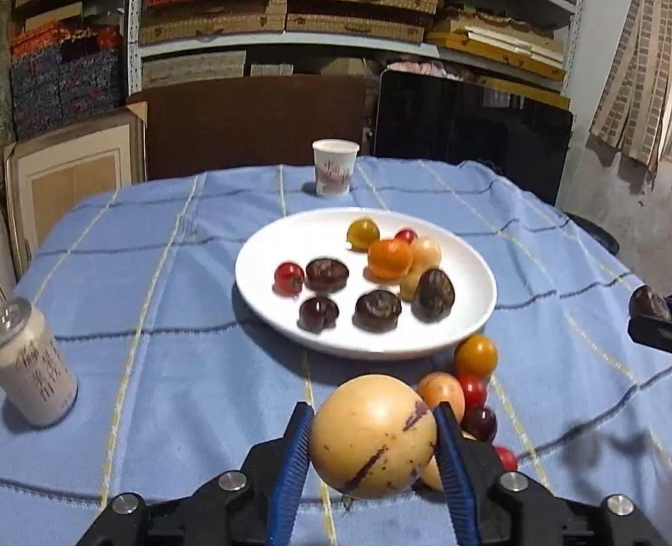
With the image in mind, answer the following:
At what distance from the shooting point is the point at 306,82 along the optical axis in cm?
123.2

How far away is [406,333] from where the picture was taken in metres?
0.313

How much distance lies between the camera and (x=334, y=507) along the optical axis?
0.189m

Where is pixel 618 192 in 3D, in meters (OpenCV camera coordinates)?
(1.284, -0.430, 1.301)

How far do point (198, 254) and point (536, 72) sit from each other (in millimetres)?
1660

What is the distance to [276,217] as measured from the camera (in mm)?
511

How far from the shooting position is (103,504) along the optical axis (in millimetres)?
169

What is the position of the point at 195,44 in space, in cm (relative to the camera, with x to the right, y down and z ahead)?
(-52.0, -83.8, 106.2)

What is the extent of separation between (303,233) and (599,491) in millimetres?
397

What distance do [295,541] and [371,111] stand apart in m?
1.422

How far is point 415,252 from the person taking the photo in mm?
383

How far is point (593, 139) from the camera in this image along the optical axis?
1.383 meters

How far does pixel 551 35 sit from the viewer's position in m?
1.346

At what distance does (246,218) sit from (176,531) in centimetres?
47.3

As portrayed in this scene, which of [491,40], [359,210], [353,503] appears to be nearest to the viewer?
[353,503]

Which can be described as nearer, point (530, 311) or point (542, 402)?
point (542, 402)

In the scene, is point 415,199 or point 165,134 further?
point 165,134

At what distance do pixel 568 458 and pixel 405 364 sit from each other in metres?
0.158

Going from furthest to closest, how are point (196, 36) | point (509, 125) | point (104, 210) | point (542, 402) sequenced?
point (509, 125) → point (196, 36) → point (104, 210) → point (542, 402)

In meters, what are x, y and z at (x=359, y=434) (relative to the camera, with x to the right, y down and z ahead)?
(0.006, 0.043, 0.091)

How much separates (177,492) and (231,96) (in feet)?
4.287

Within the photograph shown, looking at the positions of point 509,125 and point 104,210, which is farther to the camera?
point 509,125

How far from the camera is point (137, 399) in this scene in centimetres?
24.5
